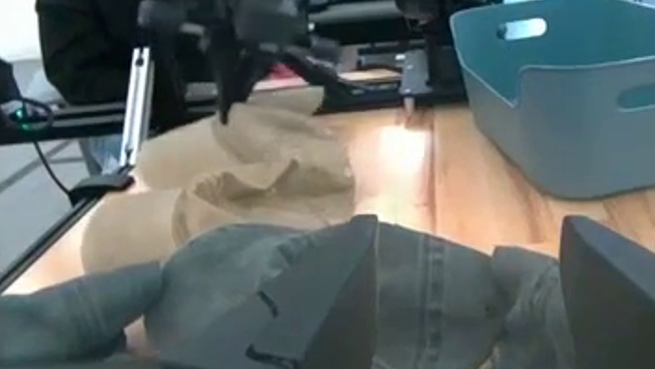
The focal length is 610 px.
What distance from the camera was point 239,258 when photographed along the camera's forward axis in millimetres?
398

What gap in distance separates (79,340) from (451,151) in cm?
36.8

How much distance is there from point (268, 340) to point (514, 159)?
494 mm

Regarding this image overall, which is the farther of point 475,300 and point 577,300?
point 475,300

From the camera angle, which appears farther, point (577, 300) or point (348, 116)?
point (348, 116)

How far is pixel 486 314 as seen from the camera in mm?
342

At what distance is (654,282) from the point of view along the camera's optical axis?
74mm

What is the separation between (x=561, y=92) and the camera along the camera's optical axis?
0.423m

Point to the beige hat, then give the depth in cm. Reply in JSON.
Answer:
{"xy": [248, 179], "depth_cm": 49.4}

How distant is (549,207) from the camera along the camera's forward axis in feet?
1.543

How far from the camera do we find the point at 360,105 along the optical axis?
2.503 feet

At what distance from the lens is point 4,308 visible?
36.7 cm

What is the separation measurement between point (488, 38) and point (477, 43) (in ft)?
0.049

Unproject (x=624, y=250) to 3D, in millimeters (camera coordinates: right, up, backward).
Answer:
(44, -10, -84)

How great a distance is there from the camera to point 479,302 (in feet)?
1.124

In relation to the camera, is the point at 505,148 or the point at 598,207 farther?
the point at 505,148

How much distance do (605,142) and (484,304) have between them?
18.6 centimetres

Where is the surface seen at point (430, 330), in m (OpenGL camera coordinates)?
(0.059, -0.082, -0.343)
